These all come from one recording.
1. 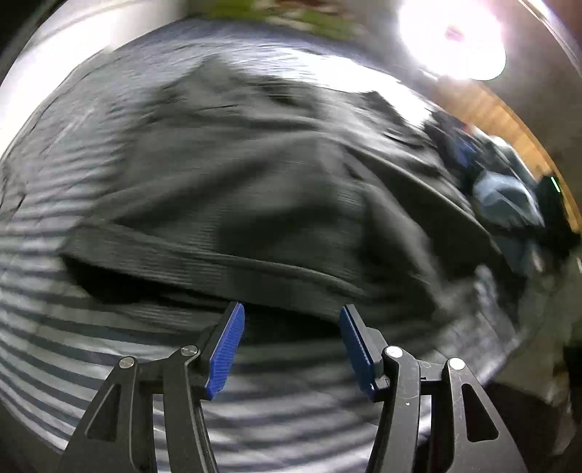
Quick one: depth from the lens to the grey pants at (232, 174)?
162 mm
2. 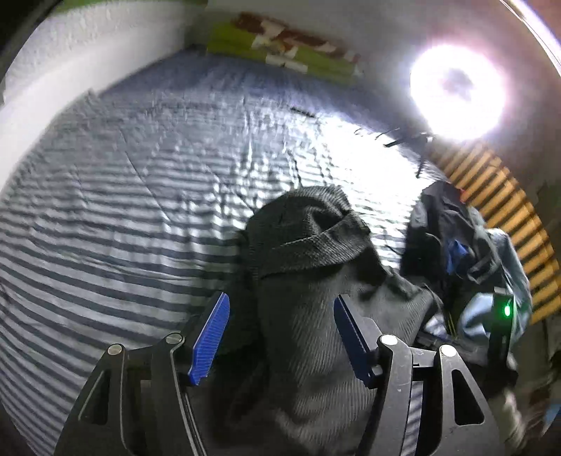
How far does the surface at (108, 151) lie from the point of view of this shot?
282 mm
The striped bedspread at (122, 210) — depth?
240 mm
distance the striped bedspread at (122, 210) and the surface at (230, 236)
163 mm
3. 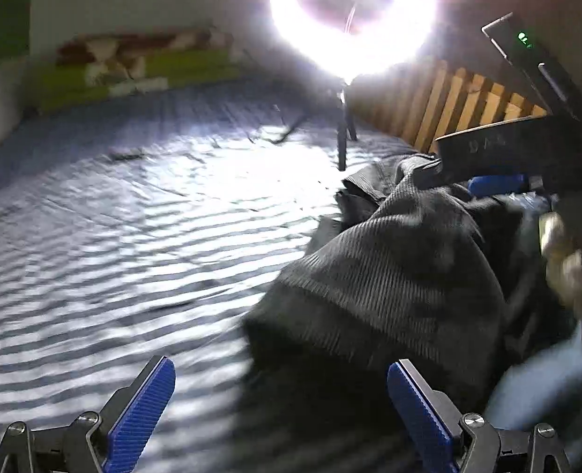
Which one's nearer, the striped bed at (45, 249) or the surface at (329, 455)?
the surface at (329, 455)
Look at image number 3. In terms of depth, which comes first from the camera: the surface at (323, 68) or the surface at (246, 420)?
the surface at (246, 420)
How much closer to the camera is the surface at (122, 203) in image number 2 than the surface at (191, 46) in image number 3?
668 mm
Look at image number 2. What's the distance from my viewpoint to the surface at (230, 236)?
269 mm
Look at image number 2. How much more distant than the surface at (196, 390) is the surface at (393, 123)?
635 mm
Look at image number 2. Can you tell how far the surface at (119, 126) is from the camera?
323 mm
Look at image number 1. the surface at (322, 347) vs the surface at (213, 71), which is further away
the surface at (213, 71)
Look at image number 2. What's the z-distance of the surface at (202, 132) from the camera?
371 mm
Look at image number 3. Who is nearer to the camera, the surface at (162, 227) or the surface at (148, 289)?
the surface at (148, 289)
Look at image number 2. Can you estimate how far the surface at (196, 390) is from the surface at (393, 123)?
1110 mm
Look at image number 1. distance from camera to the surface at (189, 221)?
149 mm
